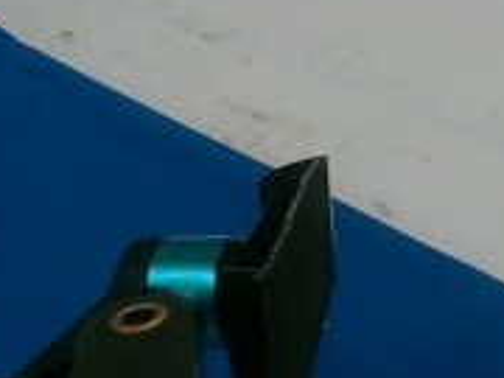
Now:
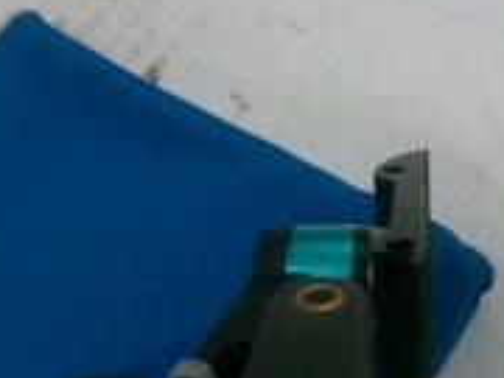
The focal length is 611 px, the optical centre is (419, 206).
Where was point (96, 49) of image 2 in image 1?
[260, 161]
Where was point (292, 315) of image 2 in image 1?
on the gripper
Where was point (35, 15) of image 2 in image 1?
[208, 132]
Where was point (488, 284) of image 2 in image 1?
out of view
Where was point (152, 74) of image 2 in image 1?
hidden
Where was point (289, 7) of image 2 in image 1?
[417, 143]
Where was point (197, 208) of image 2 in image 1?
[360, 284]
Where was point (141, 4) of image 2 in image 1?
[295, 131]
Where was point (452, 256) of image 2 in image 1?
out of view
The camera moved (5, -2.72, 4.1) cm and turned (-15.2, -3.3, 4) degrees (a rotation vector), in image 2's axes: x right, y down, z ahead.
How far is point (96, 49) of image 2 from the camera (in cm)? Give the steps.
In image 1: (260, 161)
Lens distortion: small
Without the rotation = (260, 161) rotated by (15.2, 3.3, -4) degrees = (281, 3)
Shift in x = 281 - 96 = 185 px
Pixels from centre = 281 - 419 = -138 px
Depth = (focal length × move right - pixels from centre × move ahead) / shift = (611 × 5 - (-138) × 4.1) / 185 = (3055 - (-565.8)) / 185 = 3620.8 / 185 = 19.6 cm
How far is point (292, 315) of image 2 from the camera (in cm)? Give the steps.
In image 1: it moves with the camera, so can't triangulate
Estimated depth ≈ 6.8 cm
